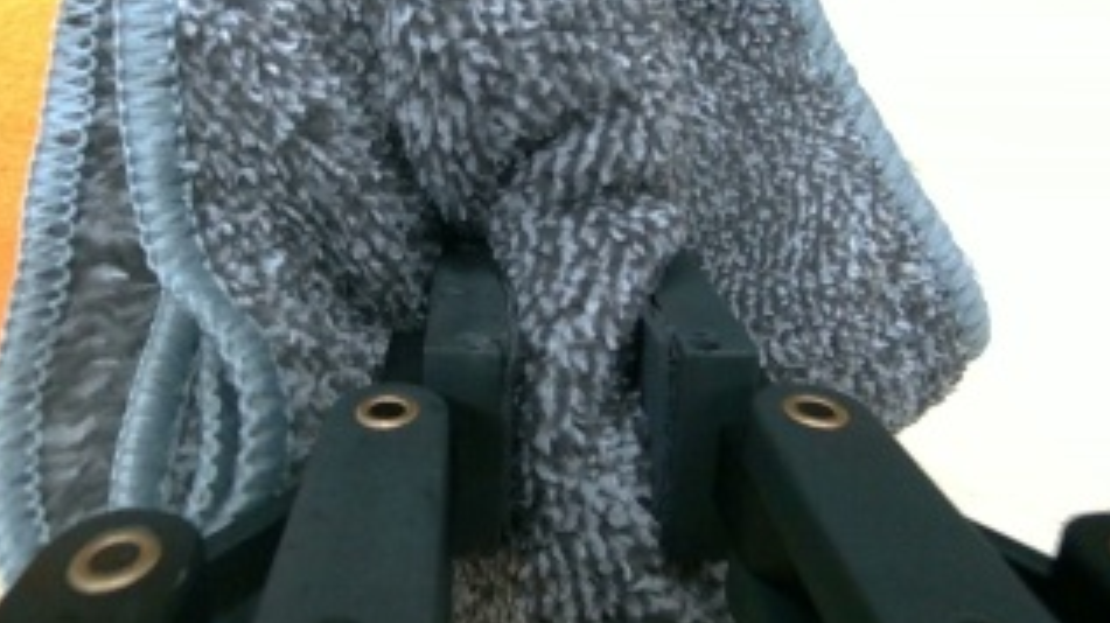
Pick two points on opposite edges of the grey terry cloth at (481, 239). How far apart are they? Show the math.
Physical span ~ 12.1 cm
Endpoints: (26, 239), (950, 239)
Span in the image = 950 - 26 = 924 px
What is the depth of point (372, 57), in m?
0.090
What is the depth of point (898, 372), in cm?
10.4
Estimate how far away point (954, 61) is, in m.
0.202
